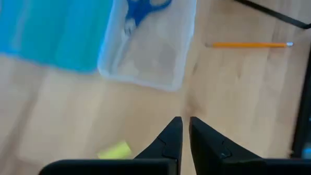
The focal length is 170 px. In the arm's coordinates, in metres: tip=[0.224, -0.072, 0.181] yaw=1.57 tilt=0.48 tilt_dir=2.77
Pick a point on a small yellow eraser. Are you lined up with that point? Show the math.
Small yellow eraser: pixel (115, 150)
Where the gripper would land: (154, 117)
Error right in the picture ~ -0.065 m
Error up in the picture ~ -0.055 m
Picture right, in the arm's axes = (cos(yaw), sin(yaw)) = (cos(1.57), sin(1.57)) = (0.001, 1.000)
Picture up, in the arm's axes = (-sin(yaw), cos(yaw)) = (-1.000, 0.001)
Move = error right * picture right + error up * picture up = -0.065 * (0.001, 1.000) + (-0.055) * (-1.000, 0.001) = (0.055, -0.065) m
New position = tip + move = (0.224, -0.072) + (0.055, -0.065) = (0.279, -0.137) m
Length of the move = sqrt(0.055**2 + (-0.065)**2) = 0.085 m
Lined up (within 0.02 m)? 0.085 >= 0.02, so no
